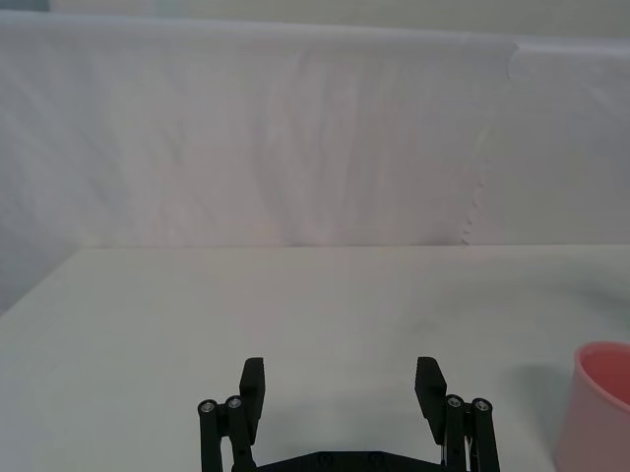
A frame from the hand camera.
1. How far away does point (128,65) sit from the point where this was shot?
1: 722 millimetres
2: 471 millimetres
2
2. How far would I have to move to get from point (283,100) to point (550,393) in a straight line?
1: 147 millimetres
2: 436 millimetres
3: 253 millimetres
2
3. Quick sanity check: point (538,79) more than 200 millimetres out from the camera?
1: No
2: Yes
2
